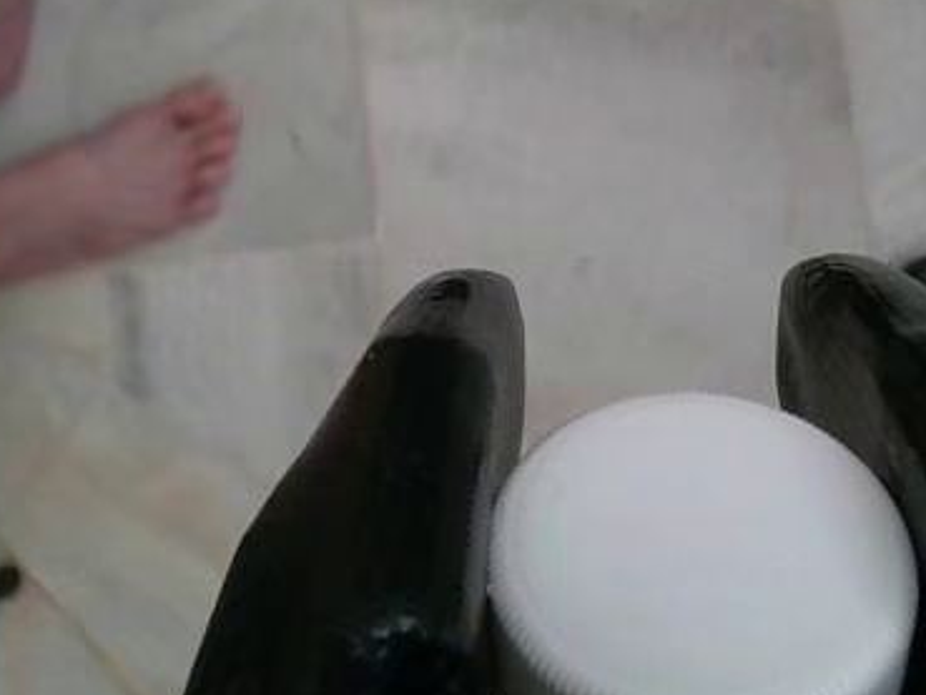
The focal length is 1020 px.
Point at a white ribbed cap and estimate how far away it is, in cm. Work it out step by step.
Position in the image: (703, 600)
Opposite edges: (493, 610), (914, 610)
Span in pixels = 914 - 493 = 421 px
Actual span: about 2.6 cm
Depth = focal length * actual span / span in pixels = 1020 * 2.6 / 421 = 6.3 cm
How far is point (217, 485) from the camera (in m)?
0.72
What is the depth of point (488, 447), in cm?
6.9
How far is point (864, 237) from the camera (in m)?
0.64
